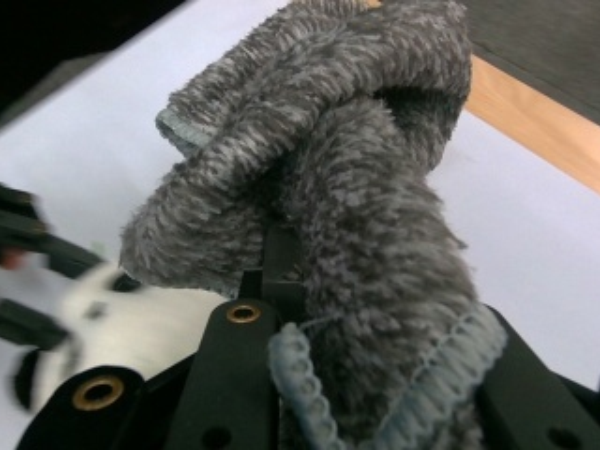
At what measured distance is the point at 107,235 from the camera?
328 mm

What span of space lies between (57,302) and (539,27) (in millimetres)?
1499

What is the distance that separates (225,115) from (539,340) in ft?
0.830

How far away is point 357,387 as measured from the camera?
64 mm

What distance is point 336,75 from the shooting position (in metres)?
0.087

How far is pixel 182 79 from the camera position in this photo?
39.1cm

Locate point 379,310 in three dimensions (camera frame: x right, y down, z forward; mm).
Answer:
(13, 14, 66)

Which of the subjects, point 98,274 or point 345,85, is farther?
point 98,274

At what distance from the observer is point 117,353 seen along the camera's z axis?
201mm

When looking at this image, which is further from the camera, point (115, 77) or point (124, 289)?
point (115, 77)

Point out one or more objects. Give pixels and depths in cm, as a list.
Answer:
- grey cloth (344, 216): 7.6 cm
- panda (128, 329): 20.7 cm

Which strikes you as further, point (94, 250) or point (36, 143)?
point (36, 143)

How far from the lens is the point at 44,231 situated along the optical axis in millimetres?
235

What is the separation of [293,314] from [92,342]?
15.9 cm

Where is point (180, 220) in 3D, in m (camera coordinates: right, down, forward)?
(-0.028, -0.001, 0.096)

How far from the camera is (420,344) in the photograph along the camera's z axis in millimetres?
61

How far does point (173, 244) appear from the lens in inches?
3.90

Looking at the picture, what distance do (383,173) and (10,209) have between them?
24.3 centimetres
